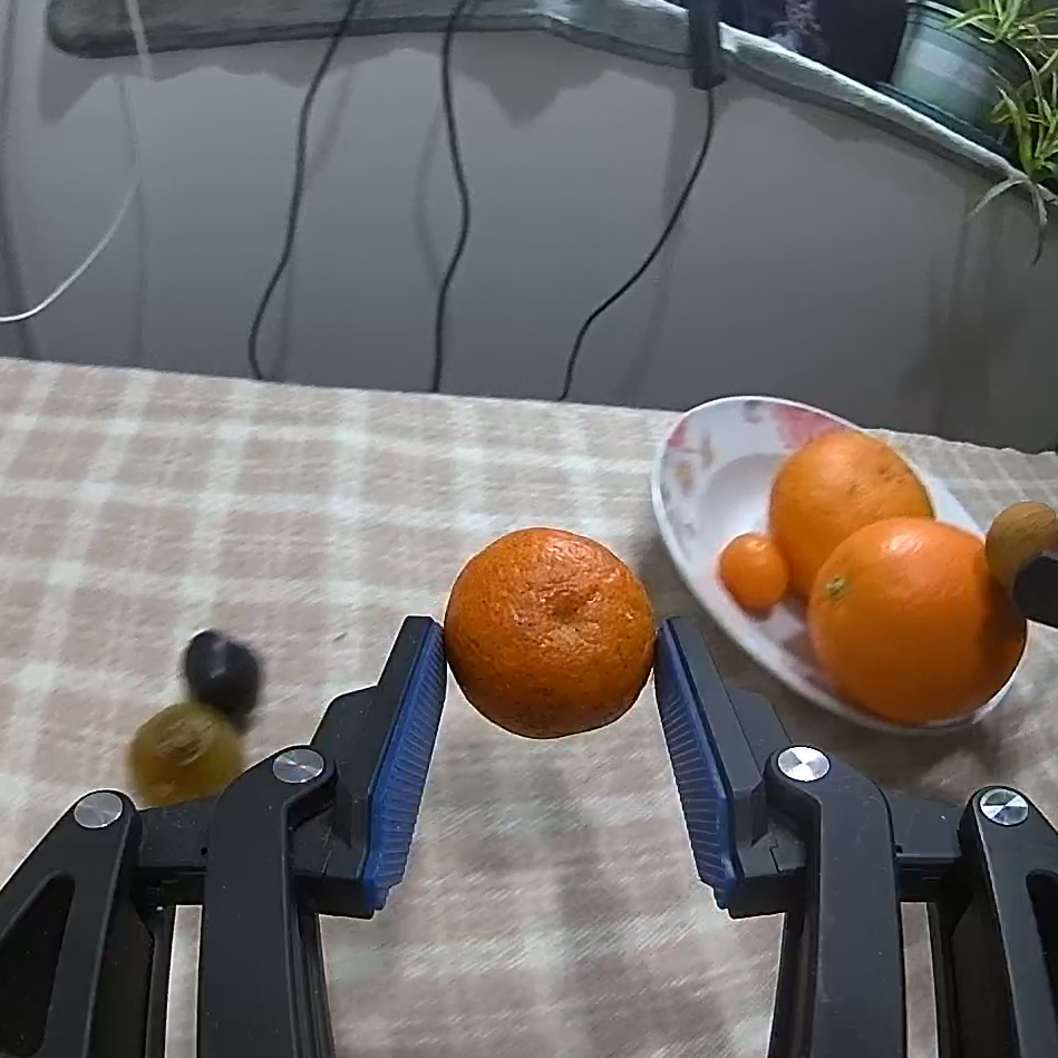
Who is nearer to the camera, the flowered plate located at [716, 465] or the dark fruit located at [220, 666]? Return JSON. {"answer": "dark fruit"}
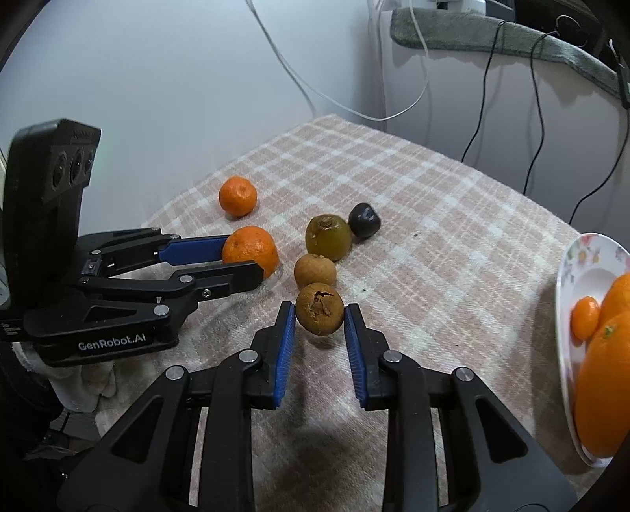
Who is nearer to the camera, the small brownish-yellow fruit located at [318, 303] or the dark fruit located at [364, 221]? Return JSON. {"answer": "small brownish-yellow fruit"}
